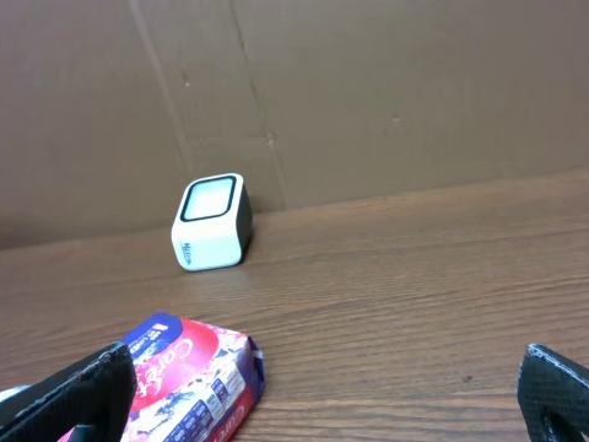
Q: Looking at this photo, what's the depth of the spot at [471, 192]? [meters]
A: 0.562 m, roughly.
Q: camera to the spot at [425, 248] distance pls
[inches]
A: Roughly 18.1 in.
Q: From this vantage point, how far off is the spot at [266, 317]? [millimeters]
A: About 417 mm from the camera.
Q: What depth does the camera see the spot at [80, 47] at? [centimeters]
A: Depth: 60.9 cm.
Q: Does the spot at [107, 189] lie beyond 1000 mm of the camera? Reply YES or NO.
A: NO
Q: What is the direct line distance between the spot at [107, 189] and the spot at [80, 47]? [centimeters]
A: My estimate is 22.9 cm.
